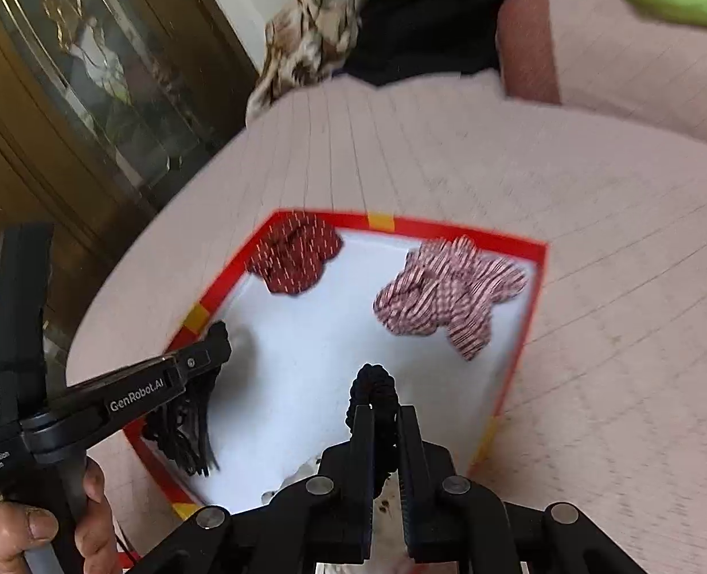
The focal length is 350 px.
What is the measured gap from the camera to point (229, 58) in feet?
3.047

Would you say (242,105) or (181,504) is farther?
(242,105)

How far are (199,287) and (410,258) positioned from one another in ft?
0.854

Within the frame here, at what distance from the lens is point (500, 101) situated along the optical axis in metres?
0.423

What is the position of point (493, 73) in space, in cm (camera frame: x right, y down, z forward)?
(22.6, -37.2, 48.6)

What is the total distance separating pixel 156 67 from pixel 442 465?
1170 millimetres

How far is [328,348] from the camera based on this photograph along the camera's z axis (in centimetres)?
24.3

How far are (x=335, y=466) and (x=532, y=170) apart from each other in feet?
1.067

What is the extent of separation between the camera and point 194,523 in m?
0.060

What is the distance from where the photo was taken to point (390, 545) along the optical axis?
119 millimetres

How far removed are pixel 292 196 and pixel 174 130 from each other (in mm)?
771

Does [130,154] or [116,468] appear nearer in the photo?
[116,468]

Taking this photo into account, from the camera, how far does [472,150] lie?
356 millimetres

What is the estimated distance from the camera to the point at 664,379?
144 mm

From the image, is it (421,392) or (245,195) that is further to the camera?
(245,195)

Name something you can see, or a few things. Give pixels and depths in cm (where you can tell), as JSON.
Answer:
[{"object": "dark red dotted scrunchie", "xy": [294, 258], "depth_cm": 28.8}, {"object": "wooden cabinet", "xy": [42, 118]}, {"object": "black beaded hair tie", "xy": [374, 387]}, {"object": "pink striped scrunchie", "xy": [449, 293], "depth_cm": 20.5}]

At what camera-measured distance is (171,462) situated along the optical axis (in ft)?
0.755

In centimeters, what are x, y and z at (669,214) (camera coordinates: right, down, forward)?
(26.7, -7.3, 20.8)
